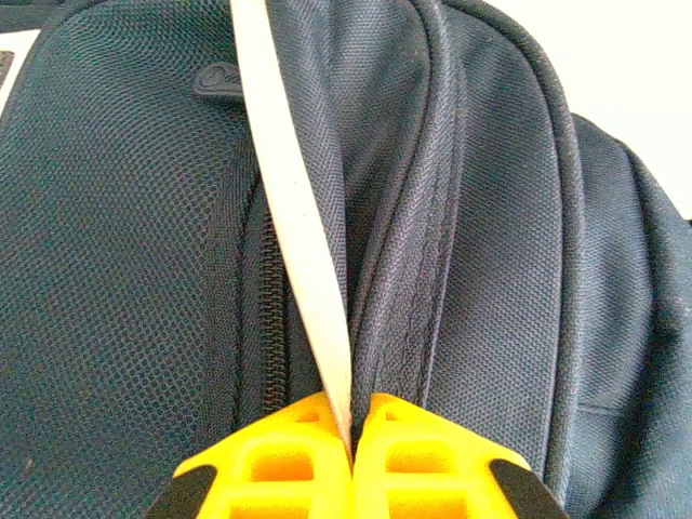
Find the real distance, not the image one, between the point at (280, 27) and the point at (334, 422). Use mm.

About 85 millimetres.

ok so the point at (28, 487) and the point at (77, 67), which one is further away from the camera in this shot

The point at (77, 67) is further.

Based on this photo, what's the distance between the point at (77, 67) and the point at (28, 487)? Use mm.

About 126 millimetres, straight-line.

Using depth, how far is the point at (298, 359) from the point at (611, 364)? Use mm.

Best guess: 96 millimetres.

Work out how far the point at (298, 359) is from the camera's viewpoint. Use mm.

Roughly 102 millimetres.

